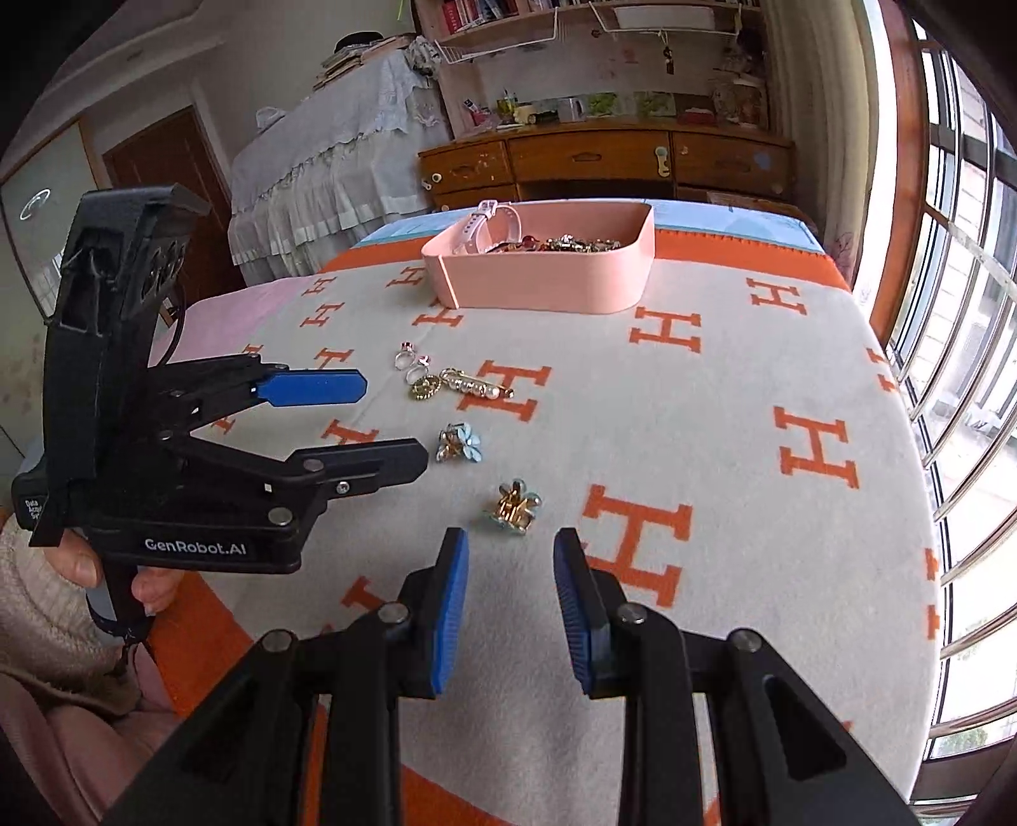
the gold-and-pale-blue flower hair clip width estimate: 1.6 centimetres
